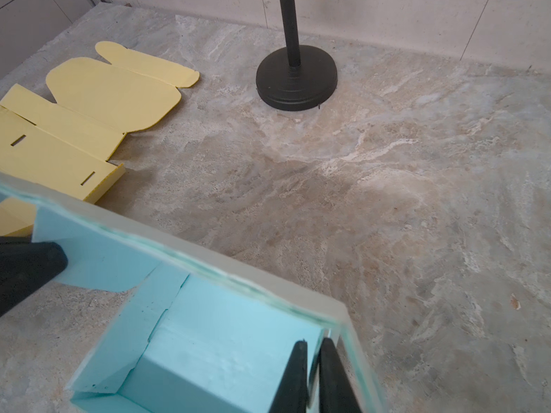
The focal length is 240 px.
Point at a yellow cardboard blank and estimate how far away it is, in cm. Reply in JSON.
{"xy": [86, 134], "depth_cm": 31.9}
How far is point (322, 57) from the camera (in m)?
0.335
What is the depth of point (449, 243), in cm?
23.0
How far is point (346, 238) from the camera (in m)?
0.239
